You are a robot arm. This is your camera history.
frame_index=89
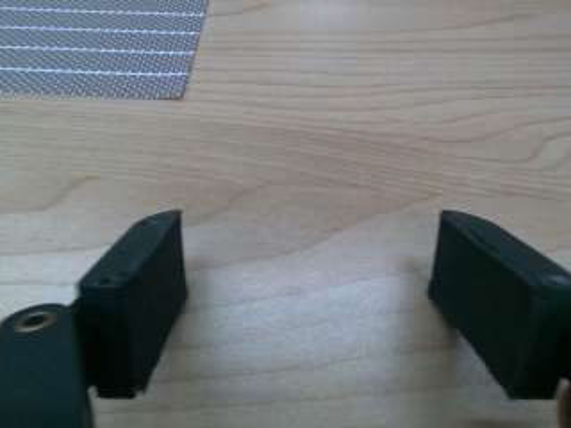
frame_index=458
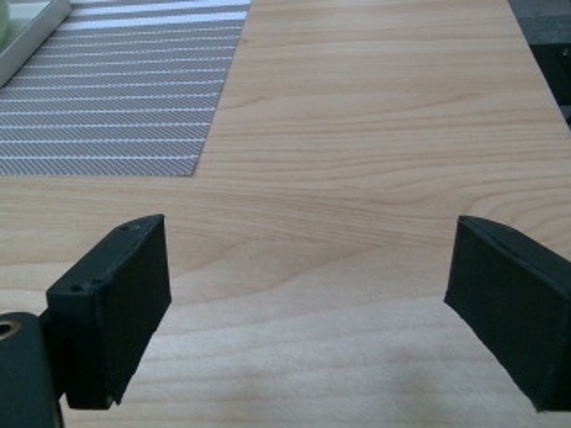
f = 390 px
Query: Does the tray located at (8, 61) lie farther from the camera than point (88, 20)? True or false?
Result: false
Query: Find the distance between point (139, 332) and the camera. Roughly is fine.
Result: The range from the camera to point (139, 332) is 0.08 m.
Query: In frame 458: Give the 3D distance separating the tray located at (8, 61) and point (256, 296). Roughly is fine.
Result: A straight line from the tray located at (8, 61) to point (256, 296) would be 0.24 m long.
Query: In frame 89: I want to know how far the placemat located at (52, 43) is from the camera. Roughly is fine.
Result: The placemat located at (52, 43) appears at a camera distance of 0.16 m.
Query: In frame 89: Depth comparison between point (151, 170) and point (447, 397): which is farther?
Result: As for point (151, 170) and point (447, 397), the farther away is point (151, 170).
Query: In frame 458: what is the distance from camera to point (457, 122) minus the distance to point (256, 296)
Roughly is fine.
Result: The depth gap between point (256, 296) and the farther point (457, 122) is 0.05 m.
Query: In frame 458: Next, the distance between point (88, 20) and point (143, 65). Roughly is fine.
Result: A string stretched from point (88, 20) to point (143, 65) would measure 0.09 m.
